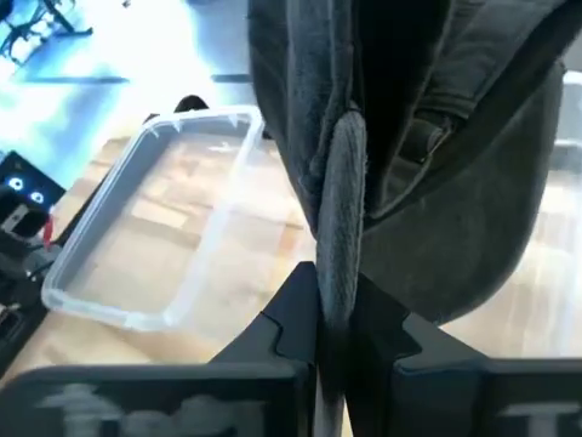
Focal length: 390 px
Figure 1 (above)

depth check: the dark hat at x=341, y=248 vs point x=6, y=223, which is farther point x=6, y=223
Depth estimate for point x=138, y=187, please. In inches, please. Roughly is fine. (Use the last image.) 27 inches
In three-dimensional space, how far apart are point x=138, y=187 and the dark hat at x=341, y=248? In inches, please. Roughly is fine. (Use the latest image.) 27 inches
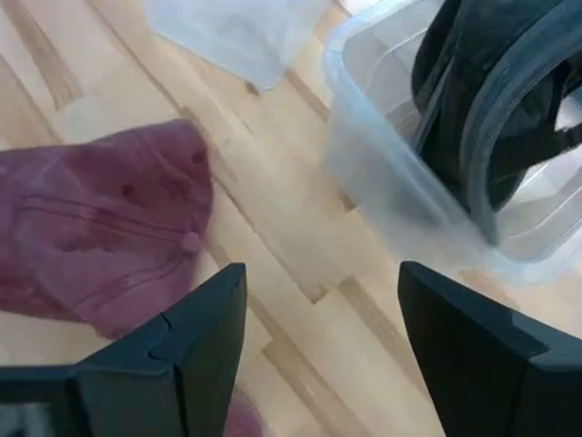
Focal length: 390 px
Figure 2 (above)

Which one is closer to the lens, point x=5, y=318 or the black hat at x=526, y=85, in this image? the black hat at x=526, y=85
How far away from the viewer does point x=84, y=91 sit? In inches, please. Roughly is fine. 15 inches
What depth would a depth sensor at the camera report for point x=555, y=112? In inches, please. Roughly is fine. 13 inches
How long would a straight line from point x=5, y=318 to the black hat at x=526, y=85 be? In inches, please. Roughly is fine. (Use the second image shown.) 15 inches
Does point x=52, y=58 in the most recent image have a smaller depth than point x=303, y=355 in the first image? nope
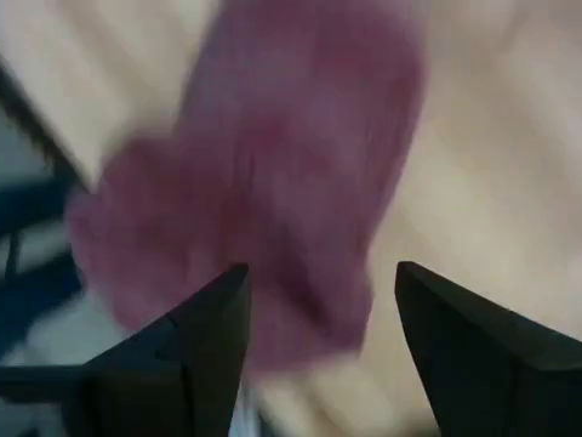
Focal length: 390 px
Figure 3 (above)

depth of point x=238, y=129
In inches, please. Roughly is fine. 9 inches
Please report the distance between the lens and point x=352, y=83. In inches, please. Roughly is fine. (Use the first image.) 3 inches
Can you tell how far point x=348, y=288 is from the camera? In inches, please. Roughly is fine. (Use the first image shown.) 3 inches
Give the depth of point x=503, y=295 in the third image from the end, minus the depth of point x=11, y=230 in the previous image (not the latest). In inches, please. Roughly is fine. 4 inches
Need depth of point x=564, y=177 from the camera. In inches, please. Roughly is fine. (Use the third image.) 9 inches
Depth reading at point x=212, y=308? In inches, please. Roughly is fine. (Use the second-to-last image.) 3 inches
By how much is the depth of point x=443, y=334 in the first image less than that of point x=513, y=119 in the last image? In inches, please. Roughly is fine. 6 inches
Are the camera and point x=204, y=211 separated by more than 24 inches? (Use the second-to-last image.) nope
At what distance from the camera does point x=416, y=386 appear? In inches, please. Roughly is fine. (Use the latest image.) 11 inches
